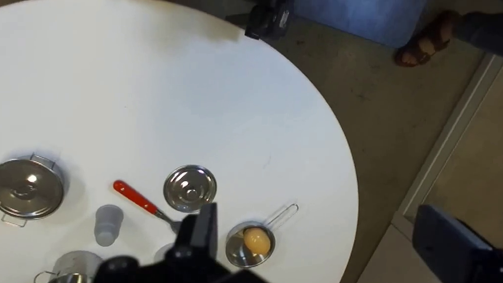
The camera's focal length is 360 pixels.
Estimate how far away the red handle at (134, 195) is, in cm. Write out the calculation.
True size ≈ 8.6 cm
Opposite edges: (114, 182), (156, 210)
Apparent size = √((156 - 114)² + (210 - 182)²) = 50 px
Depth = focal length × true size / apparent size = 360 × 8.6 / 50 = 61.9 cm
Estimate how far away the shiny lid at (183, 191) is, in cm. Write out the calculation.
True size ≈ 9.2 cm
Opposite edges: (167, 202), (212, 174)
Apparent size = √((212 - 167)² + (202 - 174)²) = 53 px
Depth = focal length × true size / apparent size = 360 × 9.2 / 53 = 62.5 cm
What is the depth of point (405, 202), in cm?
181.5
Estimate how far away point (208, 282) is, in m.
0.098
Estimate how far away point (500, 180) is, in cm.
164.2
